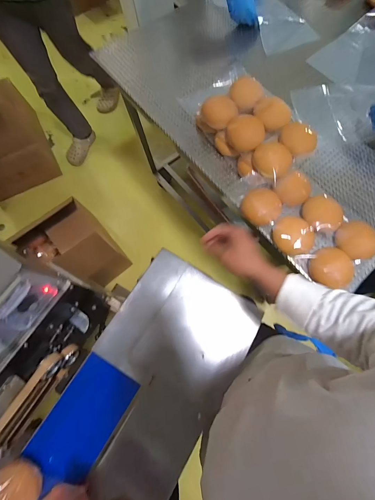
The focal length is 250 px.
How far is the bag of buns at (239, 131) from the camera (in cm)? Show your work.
Endpoints: (213, 83), (291, 168)
True size ≈ 31.8 cm
Size in the image = √((291 - 213)² + (168 - 83)²) = 115 px
Distance = focal length · true size / size in the image = 250 · 31.8 / 115 = 69.1 cm
